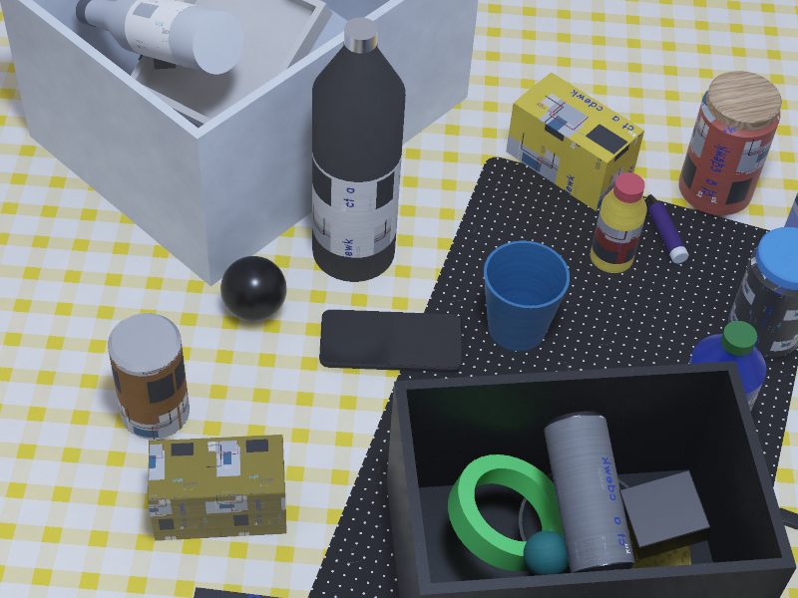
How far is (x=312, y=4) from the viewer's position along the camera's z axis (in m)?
1.470

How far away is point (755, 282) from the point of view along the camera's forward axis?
4.668ft

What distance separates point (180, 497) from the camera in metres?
1.277

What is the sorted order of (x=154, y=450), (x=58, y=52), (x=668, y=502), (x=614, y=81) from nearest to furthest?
1. (x=668, y=502)
2. (x=154, y=450)
3. (x=58, y=52)
4. (x=614, y=81)

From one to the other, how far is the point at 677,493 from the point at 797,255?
1.083ft

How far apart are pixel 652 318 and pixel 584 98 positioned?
26.1cm

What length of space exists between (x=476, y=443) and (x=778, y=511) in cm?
27.8

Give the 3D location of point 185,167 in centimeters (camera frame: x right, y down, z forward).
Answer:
(-20.4, -12.5, 139.6)

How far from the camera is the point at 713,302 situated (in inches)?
60.31

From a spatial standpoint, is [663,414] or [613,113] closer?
[663,414]

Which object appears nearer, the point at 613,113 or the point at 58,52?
the point at 58,52

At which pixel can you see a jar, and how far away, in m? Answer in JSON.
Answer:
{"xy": [730, 143], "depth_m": 1.512}

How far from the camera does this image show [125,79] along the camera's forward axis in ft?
4.543

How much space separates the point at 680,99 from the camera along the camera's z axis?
1.717 meters

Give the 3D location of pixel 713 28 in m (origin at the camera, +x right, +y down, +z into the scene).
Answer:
(0.387, -0.333, 1.796)

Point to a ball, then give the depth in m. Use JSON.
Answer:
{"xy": [253, 288], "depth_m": 1.441}

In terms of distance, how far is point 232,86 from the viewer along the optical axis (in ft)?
4.895

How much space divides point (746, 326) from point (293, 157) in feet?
1.590

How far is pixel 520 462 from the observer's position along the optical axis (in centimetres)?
130.9
